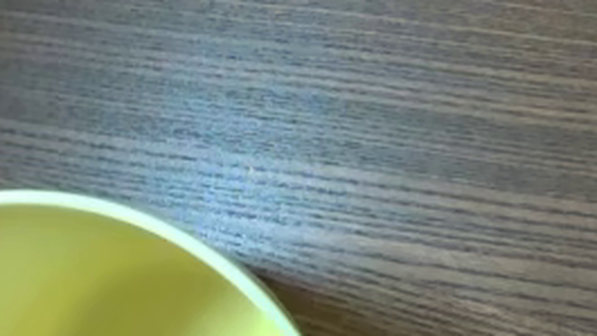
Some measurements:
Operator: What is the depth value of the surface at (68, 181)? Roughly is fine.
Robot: Roughly 18 cm
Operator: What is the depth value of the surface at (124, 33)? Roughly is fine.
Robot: Roughly 19 cm
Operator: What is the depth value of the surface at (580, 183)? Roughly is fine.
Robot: Roughly 16 cm
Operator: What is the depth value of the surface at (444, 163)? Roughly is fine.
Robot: Roughly 16 cm
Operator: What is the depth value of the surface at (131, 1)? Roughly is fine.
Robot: Roughly 19 cm
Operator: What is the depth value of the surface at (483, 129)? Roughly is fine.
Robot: Roughly 16 cm
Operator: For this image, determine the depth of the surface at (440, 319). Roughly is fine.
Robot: Roughly 16 cm
